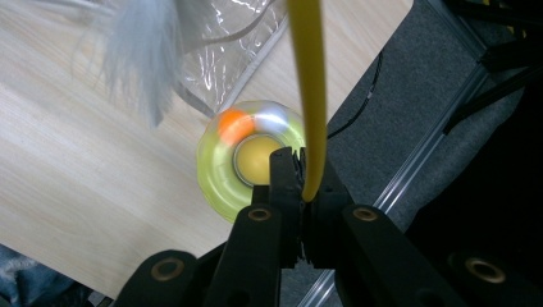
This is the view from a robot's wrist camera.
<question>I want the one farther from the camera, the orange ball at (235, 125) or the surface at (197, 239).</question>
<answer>surface at (197, 239)</answer>
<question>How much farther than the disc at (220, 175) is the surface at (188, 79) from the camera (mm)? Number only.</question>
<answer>192</answer>
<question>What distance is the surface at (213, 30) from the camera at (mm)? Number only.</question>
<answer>353</answer>
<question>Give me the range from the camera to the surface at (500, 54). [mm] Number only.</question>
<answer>1147</answer>
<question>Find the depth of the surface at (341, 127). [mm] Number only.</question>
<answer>1105</answer>
